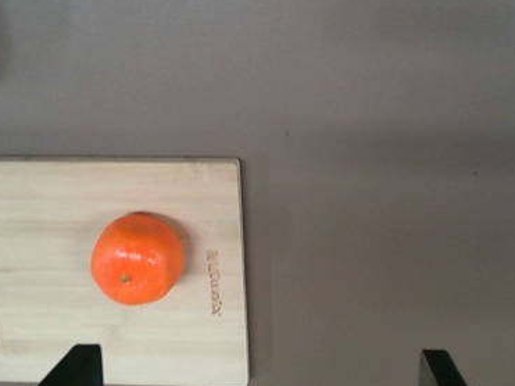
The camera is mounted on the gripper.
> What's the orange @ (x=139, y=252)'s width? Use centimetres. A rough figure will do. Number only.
7
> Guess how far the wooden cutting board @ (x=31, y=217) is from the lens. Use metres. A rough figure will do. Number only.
0.48
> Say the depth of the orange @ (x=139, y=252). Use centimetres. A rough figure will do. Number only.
43
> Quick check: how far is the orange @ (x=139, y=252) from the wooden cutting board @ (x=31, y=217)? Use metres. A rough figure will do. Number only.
0.13
